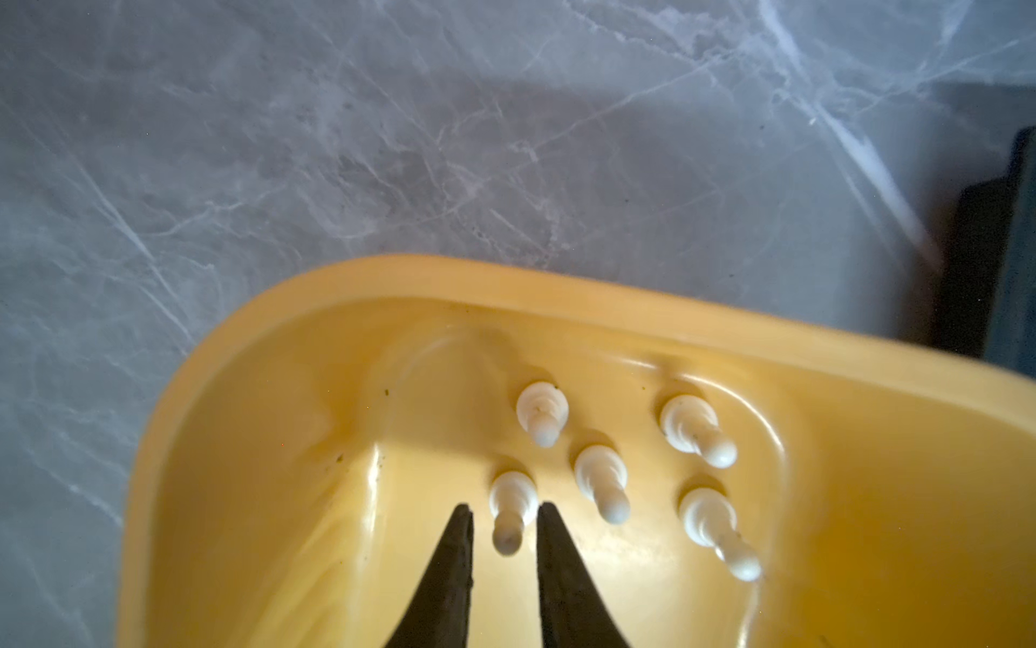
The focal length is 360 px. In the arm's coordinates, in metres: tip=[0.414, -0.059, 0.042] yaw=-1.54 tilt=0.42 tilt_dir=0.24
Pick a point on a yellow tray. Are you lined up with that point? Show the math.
Yellow tray: pixel (332, 419)
Going straight down, the gripper lands at: (505, 511)
Offset right in the image ≈ -0.048 m
Offset up in the image ≈ 0.023 m
Image right, in the arm's axes = (cos(yaw), sin(yaw)) = (cos(-1.54), sin(-1.54)) = (0.031, -1.000)
Image up, in the arm's axes = (-sin(yaw), cos(yaw)) = (1.000, 0.031)
Move = offset right · image right + offset up · image up = -0.048 · (0.031, -1.000) + 0.023 · (1.000, 0.031) = (0.022, 0.049) m
Target = tip + move = (0.414, -0.059) + (0.022, 0.049) = (0.436, -0.010) m
Distance to move = √(0.022² + 0.049²) = 0.054 m
Lined up (within 0.02 m)? 0.054 ≥ 0.02, so no
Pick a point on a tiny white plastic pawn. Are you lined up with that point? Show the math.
Tiny white plastic pawn: pixel (688, 422)
Going straight down, the gripper lands at: (505, 511)
Offset right in the image ≈ 0.052 m
Offset up in the image ≈ 0.022 m
Image right, in the arm's axes = (cos(yaw), sin(yaw)) = (cos(-1.54), sin(-1.54)) = (0.031, -1.000)
Image up, in the arm's axes = (-sin(yaw), cos(yaw)) = (1.000, 0.031)
Move = offset right · image right + offset up · image up = 0.052 · (0.031, -1.000) + 0.022 · (1.000, 0.031) = (0.024, -0.051) m
Target = tip + move = (0.414, -0.059) + (0.024, -0.051) = (0.438, -0.110) m
Distance to move = √(0.024² + (-0.051)²) = 0.056 m
Lined up (within 0.02 m)? 0.056 ≥ 0.02, so no
